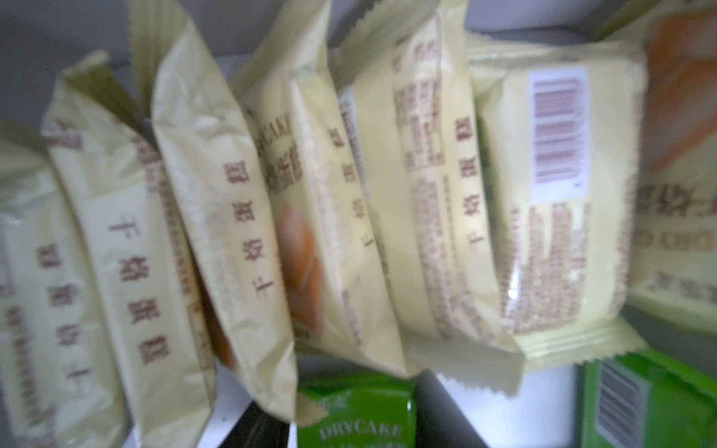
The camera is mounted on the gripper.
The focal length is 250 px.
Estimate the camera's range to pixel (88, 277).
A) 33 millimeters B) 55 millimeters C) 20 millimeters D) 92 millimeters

B

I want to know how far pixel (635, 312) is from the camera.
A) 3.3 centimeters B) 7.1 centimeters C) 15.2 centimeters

B

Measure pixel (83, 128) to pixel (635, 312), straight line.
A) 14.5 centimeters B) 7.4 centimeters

A

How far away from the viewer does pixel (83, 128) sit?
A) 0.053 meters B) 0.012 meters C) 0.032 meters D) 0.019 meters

A

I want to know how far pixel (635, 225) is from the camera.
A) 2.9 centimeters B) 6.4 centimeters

B

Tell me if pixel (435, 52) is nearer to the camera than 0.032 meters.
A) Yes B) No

B

